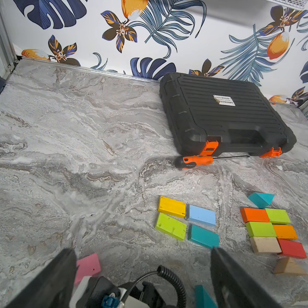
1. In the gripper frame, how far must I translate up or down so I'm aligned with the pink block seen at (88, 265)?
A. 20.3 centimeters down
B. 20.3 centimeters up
A
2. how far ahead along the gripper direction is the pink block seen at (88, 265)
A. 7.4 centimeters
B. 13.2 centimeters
B
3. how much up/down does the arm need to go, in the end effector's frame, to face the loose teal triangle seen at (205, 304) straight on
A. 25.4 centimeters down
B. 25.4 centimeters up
A
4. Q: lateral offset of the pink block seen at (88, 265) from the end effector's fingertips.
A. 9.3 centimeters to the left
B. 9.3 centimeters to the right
A
